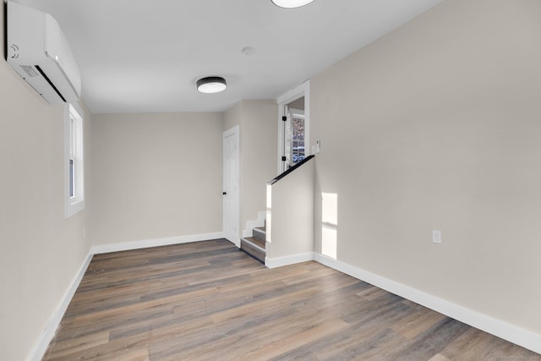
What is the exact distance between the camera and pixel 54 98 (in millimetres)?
2059

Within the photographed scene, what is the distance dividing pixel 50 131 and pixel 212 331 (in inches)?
79.6

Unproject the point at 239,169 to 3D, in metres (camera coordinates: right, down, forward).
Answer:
(-0.51, -0.18, 4.56)

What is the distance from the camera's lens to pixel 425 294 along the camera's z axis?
2.39 m

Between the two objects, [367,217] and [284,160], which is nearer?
[367,217]

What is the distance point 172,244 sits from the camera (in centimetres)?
477

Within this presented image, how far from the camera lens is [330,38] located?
104 inches

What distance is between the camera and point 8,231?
1.45 m

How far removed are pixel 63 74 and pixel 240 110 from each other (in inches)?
114

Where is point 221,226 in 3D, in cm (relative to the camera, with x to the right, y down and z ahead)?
(-94, 86, 520)

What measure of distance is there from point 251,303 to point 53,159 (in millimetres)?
2090

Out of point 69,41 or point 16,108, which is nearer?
point 16,108

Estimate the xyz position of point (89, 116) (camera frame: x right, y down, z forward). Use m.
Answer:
(-2.70, -0.96, 4.09)

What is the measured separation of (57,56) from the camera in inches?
64.2

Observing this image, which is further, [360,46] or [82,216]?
[82,216]

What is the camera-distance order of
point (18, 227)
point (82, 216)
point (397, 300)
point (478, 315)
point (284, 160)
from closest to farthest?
point (18, 227) → point (478, 315) → point (397, 300) → point (82, 216) → point (284, 160)

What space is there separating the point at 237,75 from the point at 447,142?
238 cm

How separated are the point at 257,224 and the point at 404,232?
250cm

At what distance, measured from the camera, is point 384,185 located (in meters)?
2.75

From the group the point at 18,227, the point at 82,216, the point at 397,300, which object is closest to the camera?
the point at 18,227

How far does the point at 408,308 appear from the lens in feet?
7.79

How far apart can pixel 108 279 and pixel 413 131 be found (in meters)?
3.65

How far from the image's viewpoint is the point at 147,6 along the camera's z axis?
1939 millimetres
